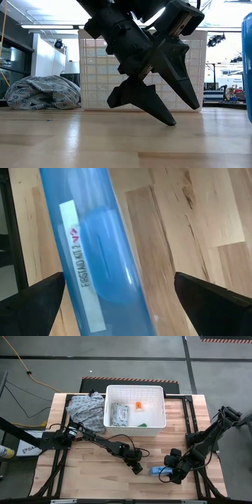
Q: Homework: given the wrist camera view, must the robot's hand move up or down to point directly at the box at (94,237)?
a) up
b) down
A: a
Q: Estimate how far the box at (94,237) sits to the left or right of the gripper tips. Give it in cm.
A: Left 1.7 centimetres
